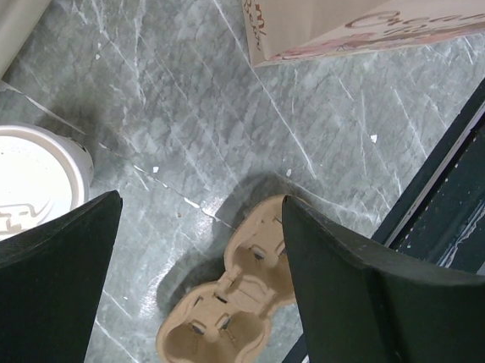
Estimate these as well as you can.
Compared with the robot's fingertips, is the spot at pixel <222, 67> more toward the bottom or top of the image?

Top.

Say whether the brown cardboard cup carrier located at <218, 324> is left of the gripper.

No

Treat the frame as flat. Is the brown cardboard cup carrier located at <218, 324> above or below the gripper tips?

Below.

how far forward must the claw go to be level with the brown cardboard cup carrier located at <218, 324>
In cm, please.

Roughly 1.4 centimeters.

